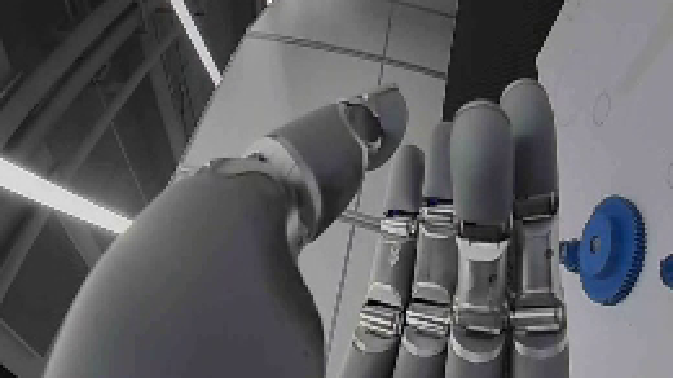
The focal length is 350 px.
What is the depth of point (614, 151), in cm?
19.4
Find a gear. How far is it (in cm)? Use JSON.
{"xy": [609, 239], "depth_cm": 16.9}
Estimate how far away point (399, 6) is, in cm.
207.2
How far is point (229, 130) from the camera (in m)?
1.66
